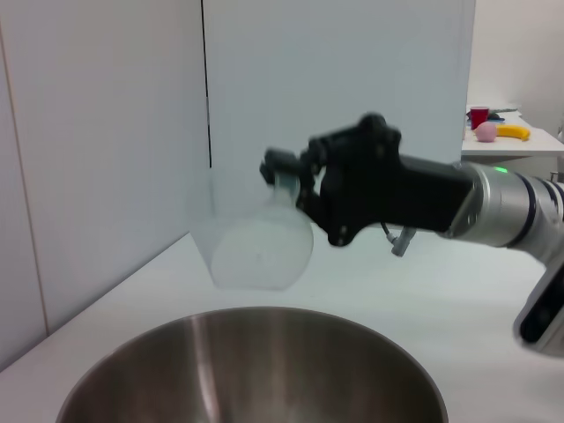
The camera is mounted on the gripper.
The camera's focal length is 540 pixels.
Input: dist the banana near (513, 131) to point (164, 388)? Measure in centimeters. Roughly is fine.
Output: 166 cm.
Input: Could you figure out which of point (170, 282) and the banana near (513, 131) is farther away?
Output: The banana near (513, 131).
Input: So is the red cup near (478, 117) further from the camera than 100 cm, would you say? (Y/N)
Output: Y.
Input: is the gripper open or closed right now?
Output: Can't tell for sure, the gripper end is blurred and its fingers aren't clear.
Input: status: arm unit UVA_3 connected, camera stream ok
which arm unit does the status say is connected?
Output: The connected arm unit is UVA_3.
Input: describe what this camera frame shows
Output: A black and grey robot arm is next to a translucent whitish container above a large round metallic vessel, with white panels around and a few colourful items on a white surface in the background.
